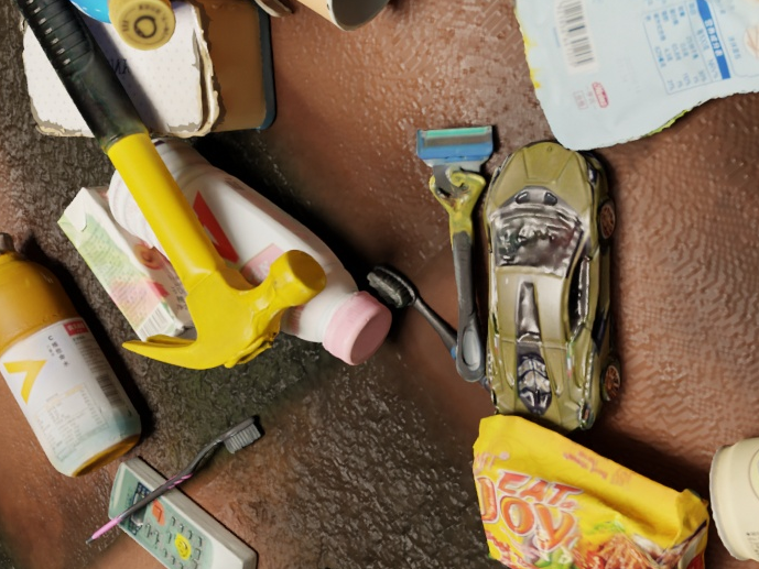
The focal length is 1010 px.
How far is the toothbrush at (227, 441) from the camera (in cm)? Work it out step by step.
Edge pixels: (86, 539), (262, 431)
Physical size parallel to the image plane ≈ 14.8 cm
Size in the image = √((262 - 86)² + (539 - 431)²) = 206 px
Distance from the camera = focal length × physical size / size in the image = 1010 × 14.8 / 206 = 72.6 cm
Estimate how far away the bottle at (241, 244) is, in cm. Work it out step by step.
Edge pixels: (118, 171), (376, 350)
Physical size parallel to the image plane ≈ 19.3 cm
Size in the image = √((376 - 118)² + (350 - 171)²) = 314 px
Distance from the camera = focal length × physical size / size in the image = 1010 × 19.3 / 314 = 62.1 cm
